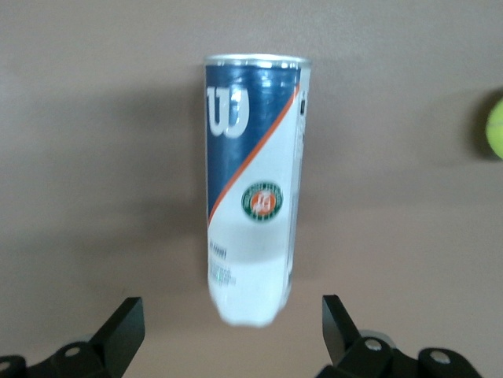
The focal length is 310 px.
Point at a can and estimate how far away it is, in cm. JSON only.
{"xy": [255, 90], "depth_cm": 19.3}
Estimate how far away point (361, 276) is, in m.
0.33
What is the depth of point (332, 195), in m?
0.29
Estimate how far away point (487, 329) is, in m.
0.35
